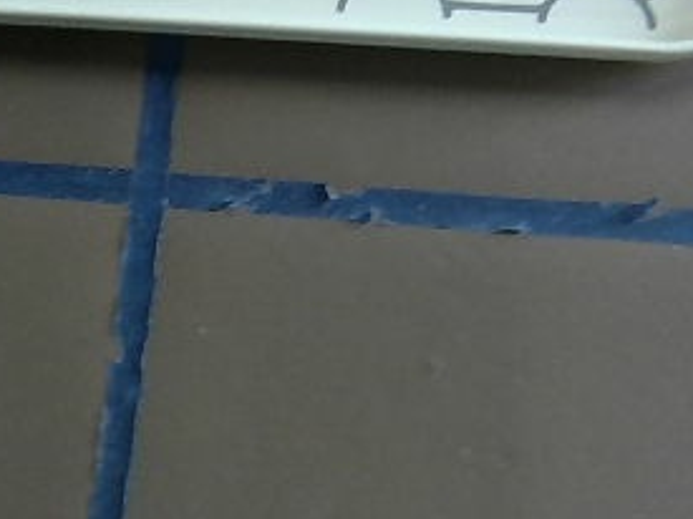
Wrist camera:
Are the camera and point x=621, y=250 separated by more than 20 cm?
Yep.

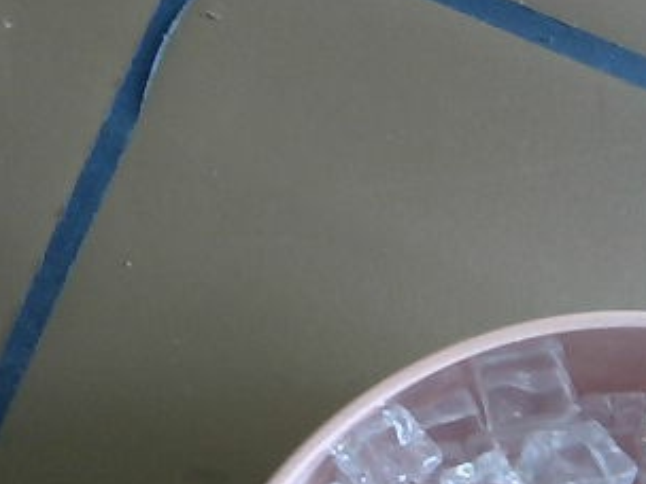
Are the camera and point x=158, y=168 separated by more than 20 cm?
Yep.

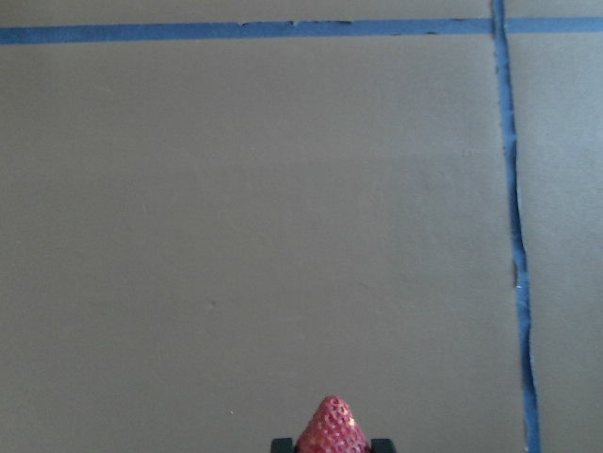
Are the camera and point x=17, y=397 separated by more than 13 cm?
Yep.

